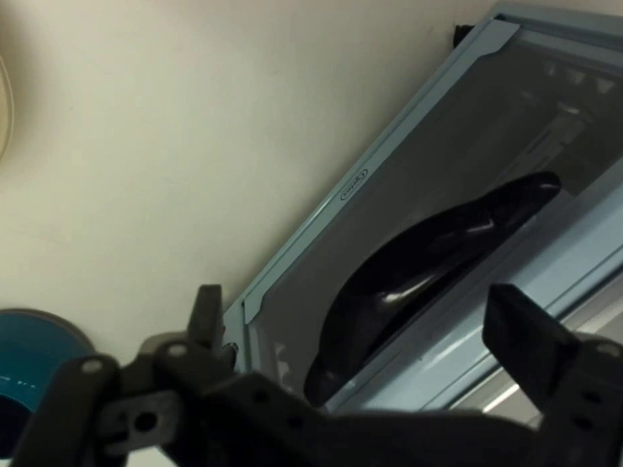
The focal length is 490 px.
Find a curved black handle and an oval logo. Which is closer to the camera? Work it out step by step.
Curved black handle: at (420, 262), depth ≈ 19.1 cm
Oval logo: at (363, 172), depth ≈ 32.1 cm
Depths: 19.1 < 32.1
Closer to the camera: curved black handle
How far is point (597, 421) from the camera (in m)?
0.085
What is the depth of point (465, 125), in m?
0.350
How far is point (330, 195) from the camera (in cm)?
34.6
